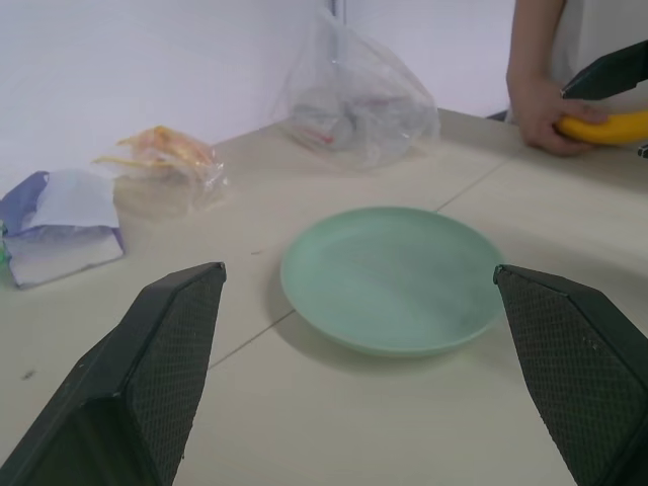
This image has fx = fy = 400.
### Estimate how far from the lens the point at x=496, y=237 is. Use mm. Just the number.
421

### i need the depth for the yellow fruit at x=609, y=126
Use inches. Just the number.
21.5

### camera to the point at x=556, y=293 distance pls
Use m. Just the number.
0.078

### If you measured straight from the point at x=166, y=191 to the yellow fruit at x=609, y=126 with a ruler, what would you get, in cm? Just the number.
61.0

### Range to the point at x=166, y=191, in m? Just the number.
0.523

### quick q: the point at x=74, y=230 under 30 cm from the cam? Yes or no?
no

